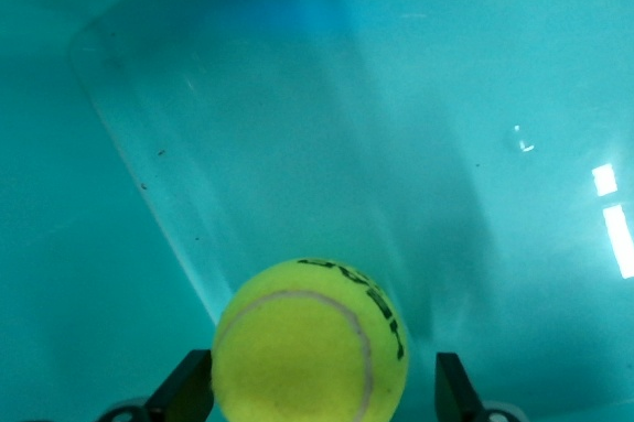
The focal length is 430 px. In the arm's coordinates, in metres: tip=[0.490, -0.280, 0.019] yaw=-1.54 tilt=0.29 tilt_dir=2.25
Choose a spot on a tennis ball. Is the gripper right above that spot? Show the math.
Tennis ball: pixel (310, 376)
Going straight down, the gripper lands at: (327, 366)
Error right in the image: about 0.006 m, ignoring height (the point only appears left of the landing spot because of the viewpoint)
Error up in the image: about 0.022 m, ignoring height (the point only appears below the landing spot because of the viewpoint)
Image right, in the arm's axes = (cos(yaw), sin(yaw)) = (cos(-1.54), sin(-1.54)) = (0.031, -1.000)
Image up, in the arm's axes = (-sin(yaw), cos(yaw)) = (1.000, 0.031)
Move = error right * image right + error up * image up = 0.006 * (0.031, -1.000) + 0.022 * (1.000, 0.031) = (0.022, -0.005) m
Target = tip + move = (0.490, -0.280) + (0.022, -0.005) = (0.512, -0.285) m
Length of the move = sqrt(0.022^2 + (-0.005)^2) = 0.023 m
Lined up (within 0.02 m)? 0.023 >= 0.02, so no
